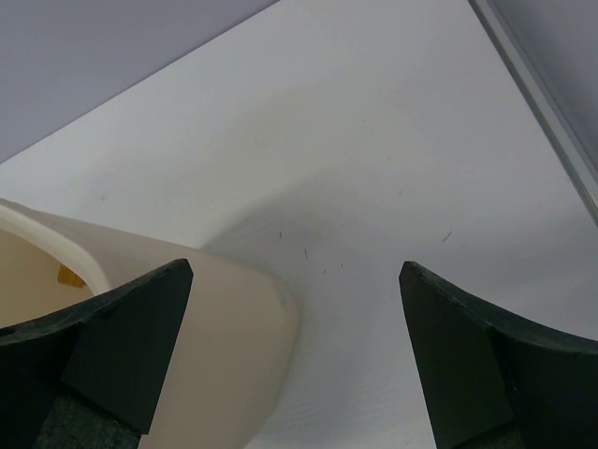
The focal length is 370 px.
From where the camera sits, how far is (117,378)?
9.7cm

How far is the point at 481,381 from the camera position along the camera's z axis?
0.079 meters

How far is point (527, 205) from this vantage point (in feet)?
1.130

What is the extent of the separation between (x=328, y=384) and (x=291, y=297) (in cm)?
9.7

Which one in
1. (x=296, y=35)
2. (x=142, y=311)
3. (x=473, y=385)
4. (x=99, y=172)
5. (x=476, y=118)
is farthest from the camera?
(x=99, y=172)

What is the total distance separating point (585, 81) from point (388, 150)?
0.619 ft

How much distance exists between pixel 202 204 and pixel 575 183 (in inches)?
15.86

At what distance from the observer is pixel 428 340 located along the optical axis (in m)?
0.114

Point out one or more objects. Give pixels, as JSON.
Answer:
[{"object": "bin", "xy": [230, 323]}]

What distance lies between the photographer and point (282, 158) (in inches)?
17.28

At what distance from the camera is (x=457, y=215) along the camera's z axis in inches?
14.35

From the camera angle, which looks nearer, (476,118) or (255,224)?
(476,118)

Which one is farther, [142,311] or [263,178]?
[263,178]

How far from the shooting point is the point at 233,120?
47.1 cm

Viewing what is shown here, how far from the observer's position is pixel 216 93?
1.594ft

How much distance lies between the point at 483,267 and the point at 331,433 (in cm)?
22.4

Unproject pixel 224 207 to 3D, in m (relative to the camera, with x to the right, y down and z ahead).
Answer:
(-0.092, -0.021, 0.454)

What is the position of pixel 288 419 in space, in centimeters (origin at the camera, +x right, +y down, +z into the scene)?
(-1.1, 20.5, 38.6)
